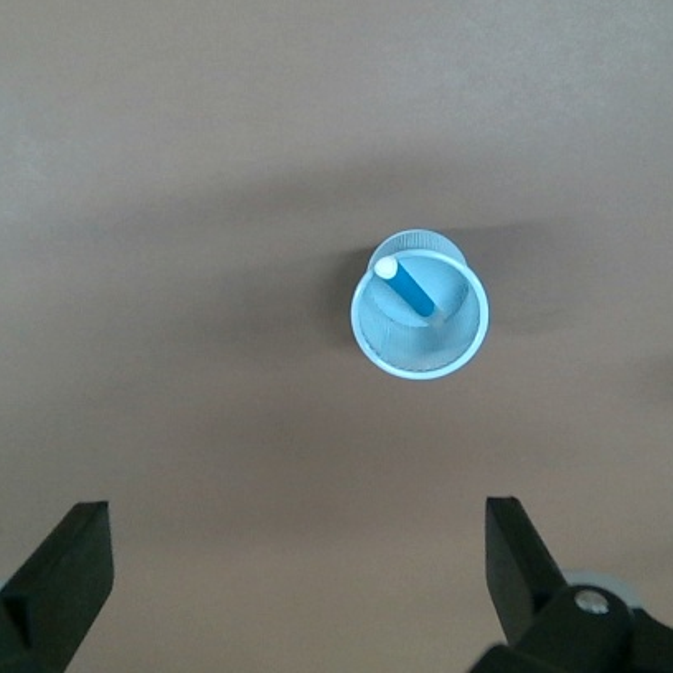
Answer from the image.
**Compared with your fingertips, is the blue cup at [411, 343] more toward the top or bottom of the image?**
The blue cup at [411, 343] is nearer the top of the image than the fingertips.

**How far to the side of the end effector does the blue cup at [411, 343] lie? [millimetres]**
Looks like 67 millimetres right.

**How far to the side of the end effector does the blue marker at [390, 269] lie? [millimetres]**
Looks like 44 millimetres right.

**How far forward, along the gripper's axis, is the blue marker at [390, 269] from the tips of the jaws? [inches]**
Roughly 9.6 inches ahead of the tips.

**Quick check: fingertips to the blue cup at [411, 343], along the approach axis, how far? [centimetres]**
About 31.8 centimetres, forward only.

